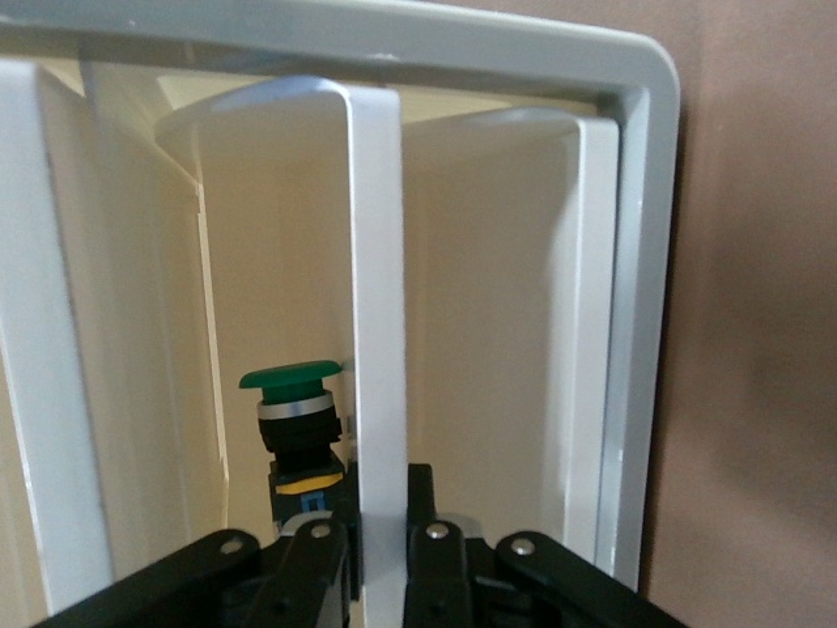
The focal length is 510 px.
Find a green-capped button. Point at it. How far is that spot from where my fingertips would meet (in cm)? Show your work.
Where the fingertips would meet: pixel (390, 511), depth ≈ 16.4 cm
Green-capped button: pixel (292, 382), depth ≈ 19.0 cm
Forward = object depth - fingertip depth = 19.0 - 16.4 = 2.6 cm
Right of the fingertips ≈ -3.9 cm
Down from the fingertips ≈ -3.9 cm
Total distance = sqrt(forward^2 + right^2 + down^2) = sqrt(2.6^2 + (-3.9)^2 + (-3.9)^2) = 6.1 cm
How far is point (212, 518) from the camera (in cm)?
26.3
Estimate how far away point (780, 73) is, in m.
0.118
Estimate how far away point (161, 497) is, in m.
0.148
